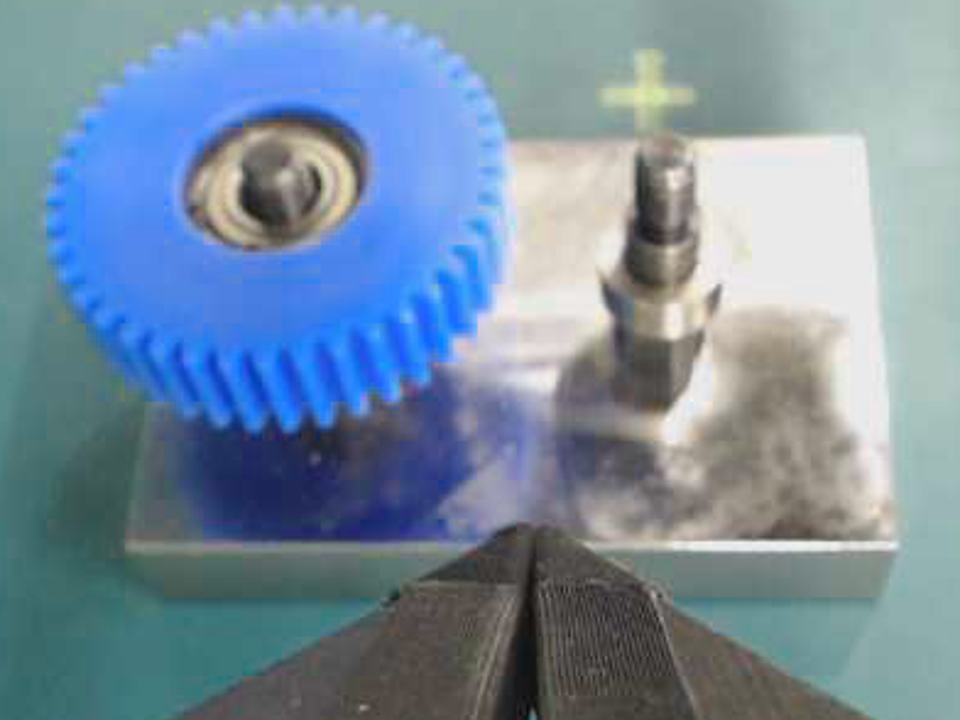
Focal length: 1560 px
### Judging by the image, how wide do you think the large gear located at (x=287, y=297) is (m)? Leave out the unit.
0.079

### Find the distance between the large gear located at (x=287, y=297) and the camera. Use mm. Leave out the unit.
258

